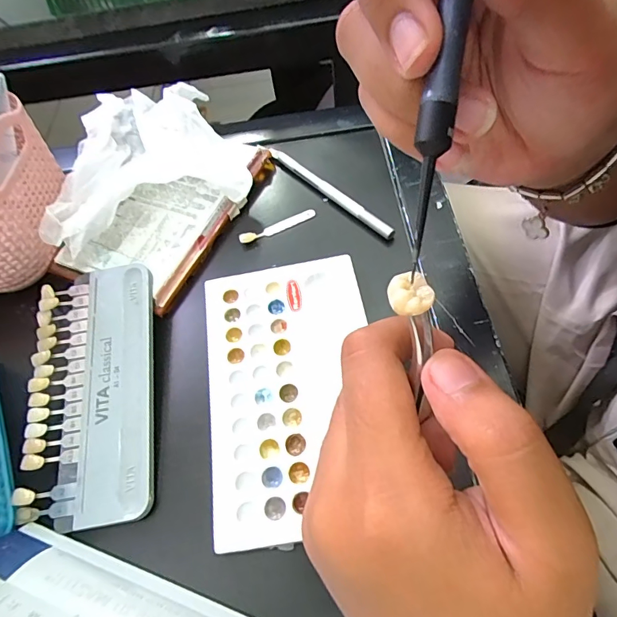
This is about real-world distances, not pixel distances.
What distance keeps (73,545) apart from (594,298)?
1.269ft

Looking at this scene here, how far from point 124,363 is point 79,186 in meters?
0.126

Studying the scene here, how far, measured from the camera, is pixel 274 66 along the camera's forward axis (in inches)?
14.40

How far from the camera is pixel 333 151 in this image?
13.40 inches

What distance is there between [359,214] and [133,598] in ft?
0.799

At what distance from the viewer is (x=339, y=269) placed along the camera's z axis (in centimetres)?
26.6

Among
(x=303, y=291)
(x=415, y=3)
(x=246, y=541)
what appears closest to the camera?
(x=415, y=3)

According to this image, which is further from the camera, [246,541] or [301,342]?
[301,342]

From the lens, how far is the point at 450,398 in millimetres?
104

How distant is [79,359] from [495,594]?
0.235m

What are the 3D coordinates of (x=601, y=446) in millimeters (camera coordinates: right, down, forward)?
(229, 108, 336)

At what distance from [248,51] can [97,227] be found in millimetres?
200

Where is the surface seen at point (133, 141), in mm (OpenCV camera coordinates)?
(-138, -132, 339)

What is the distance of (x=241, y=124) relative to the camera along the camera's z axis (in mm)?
360

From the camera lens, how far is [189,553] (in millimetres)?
205

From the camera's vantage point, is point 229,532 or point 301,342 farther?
point 301,342

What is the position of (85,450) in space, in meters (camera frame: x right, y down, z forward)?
(-0.116, 0.074, 0.225)

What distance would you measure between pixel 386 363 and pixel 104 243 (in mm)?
245

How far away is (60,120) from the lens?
387mm

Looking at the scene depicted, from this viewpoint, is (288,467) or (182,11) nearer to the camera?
(288,467)

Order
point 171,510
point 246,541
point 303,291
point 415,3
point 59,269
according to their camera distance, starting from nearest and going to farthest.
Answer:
point 415,3
point 246,541
point 171,510
point 303,291
point 59,269

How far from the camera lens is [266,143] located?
0.346 m

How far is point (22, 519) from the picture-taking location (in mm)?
213
